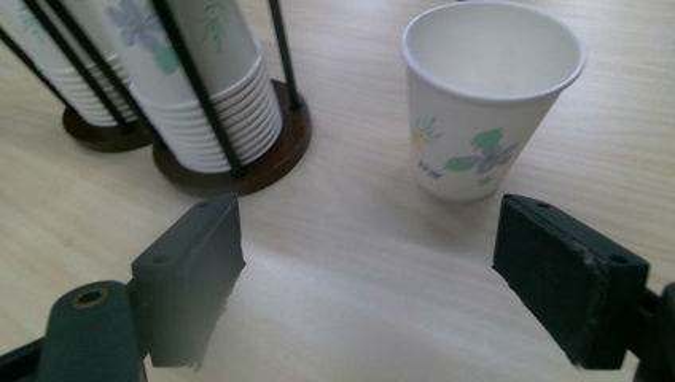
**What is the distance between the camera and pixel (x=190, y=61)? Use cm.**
14.7 centimetres.

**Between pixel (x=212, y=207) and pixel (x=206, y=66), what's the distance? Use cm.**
9.8 centimetres.

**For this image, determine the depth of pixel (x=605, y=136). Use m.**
0.209 metres.

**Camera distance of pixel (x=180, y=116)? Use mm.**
174 millimetres.

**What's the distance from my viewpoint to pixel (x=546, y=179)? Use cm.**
19.5 centimetres.

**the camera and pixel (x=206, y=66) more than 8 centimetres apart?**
Yes.

